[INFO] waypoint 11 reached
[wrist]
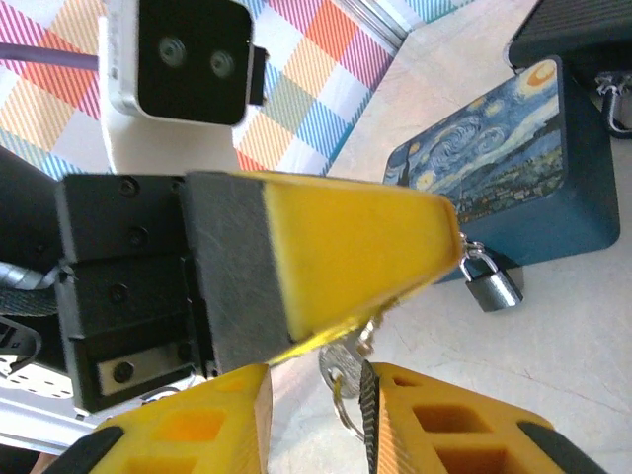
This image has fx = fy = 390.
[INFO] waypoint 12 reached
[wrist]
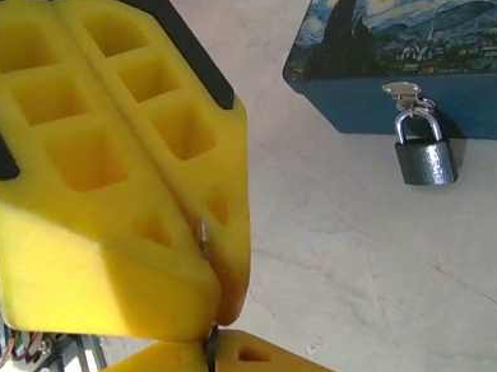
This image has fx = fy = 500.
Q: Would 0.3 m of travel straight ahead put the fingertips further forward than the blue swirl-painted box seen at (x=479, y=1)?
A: yes
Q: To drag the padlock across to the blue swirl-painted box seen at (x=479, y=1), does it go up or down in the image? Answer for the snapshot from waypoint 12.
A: up
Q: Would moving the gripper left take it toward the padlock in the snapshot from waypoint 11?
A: no
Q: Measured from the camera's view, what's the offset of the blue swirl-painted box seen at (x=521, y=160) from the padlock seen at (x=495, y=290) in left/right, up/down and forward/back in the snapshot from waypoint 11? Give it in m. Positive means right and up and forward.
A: [0.001, 0.091, -0.034]
